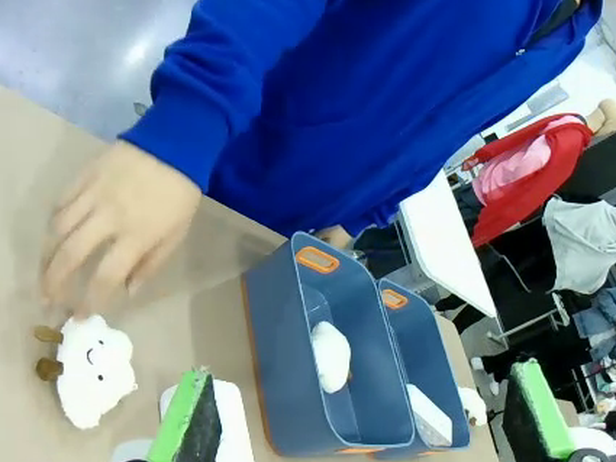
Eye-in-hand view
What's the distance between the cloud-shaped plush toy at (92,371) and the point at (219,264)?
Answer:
about 0.281 m
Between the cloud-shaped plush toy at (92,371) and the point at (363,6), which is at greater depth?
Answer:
the point at (363,6)
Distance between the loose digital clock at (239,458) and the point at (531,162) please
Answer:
about 2.369 m
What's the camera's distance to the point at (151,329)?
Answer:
about 0.529 m
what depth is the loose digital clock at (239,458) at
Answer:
about 0.443 m
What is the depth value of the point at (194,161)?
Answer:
about 0.419 m
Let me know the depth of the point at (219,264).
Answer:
about 0.667 m
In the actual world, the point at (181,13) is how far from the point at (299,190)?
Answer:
about 2.099 m
